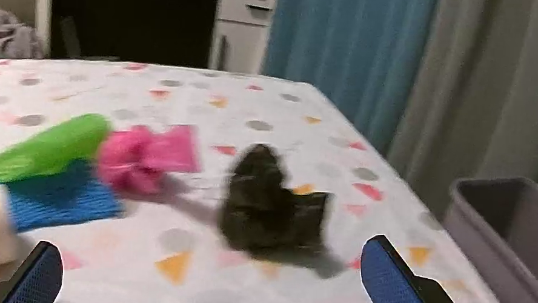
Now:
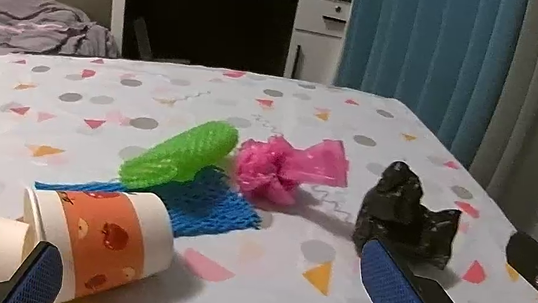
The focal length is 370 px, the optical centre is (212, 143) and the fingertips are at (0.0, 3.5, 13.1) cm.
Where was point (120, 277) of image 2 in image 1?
out of view
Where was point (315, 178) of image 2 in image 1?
[171, 165]
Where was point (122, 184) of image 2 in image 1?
out of view
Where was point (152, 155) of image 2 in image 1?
[17, 150]
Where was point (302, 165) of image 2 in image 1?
[159, 152]
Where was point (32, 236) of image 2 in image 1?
out of view
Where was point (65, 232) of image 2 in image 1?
out of view
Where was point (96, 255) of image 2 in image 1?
out of view
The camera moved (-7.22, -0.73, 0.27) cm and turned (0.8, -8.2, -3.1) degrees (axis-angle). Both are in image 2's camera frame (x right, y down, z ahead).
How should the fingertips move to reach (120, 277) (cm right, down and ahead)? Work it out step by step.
In image 1: out of view, so can't triangulate
Depth by eye ≈ 19.2 cm
Right of the camera ≈ -5.1 cm
Down from the camera ≈ 7.5 cm
Offset = (right, down, depth) - fingertips = (-5.1, 7.5, 19.2) - (0.0, 3.5, 13.1) = (-5.1, 4.0, 6.1) cm
Between the fingers? no
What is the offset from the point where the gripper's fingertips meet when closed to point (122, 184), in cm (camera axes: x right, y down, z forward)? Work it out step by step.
In image 1: out of view, so can't triangulate
Depth by eye ≈ 29.3 cm
Right of the camera ≈ -7.4 cm
Down from the camera ≈ 3.4 cm
Offset = (right, down, depth) - fingertips = (-7.4, 3.4, 29.3) - (0.0, 3.5, 13.1) = (-7.4, -0.1, 16.2) cm
Between the fingers? no
